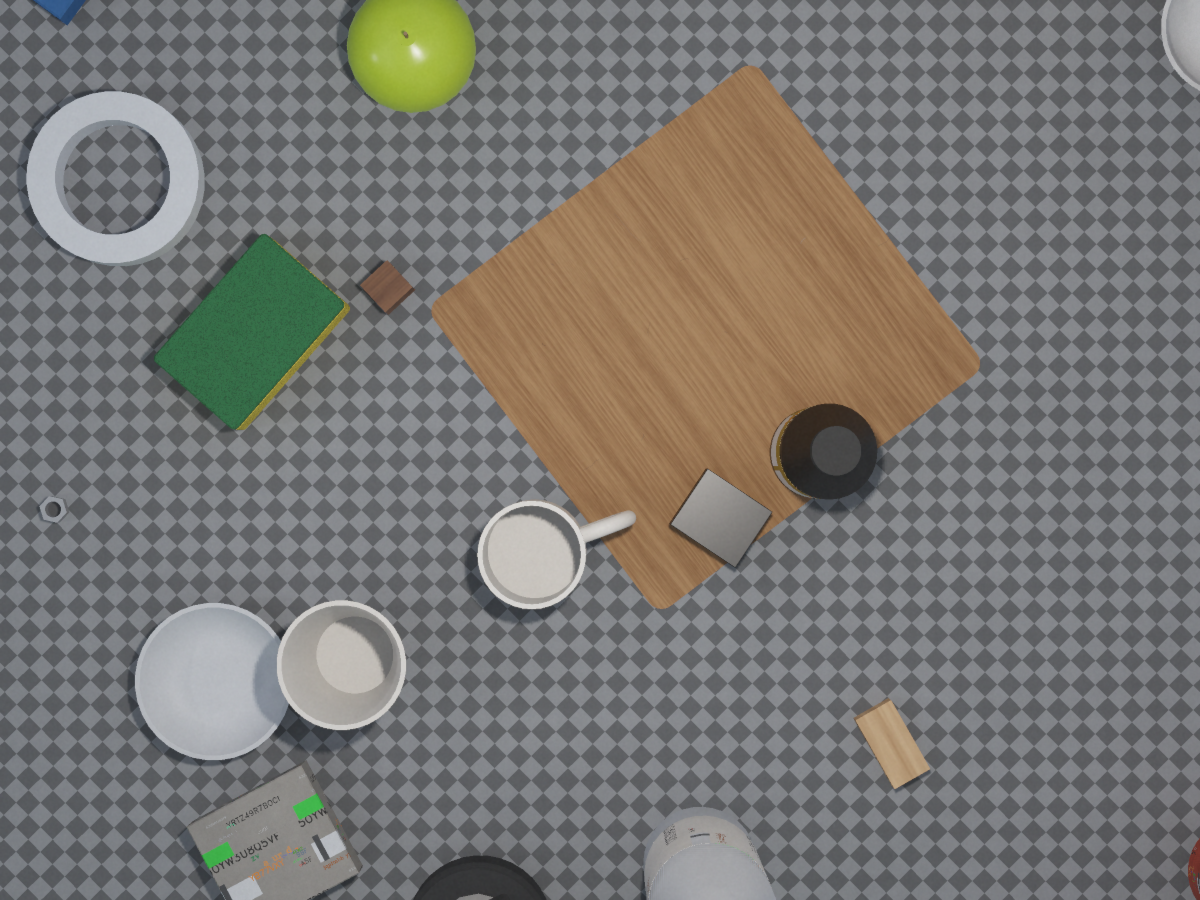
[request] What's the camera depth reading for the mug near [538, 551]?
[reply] It's about 1.54 m away.
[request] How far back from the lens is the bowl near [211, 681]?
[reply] The camera is 1.54 m from the bowl near [211, 681].
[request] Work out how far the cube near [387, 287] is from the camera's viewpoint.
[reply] About 1.52 m.
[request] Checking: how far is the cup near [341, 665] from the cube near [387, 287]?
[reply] My estimate is 0.25 m.
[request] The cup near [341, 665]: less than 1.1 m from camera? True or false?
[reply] False.
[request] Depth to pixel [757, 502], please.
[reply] The camera is 1.51 m from pixel [757, 502].
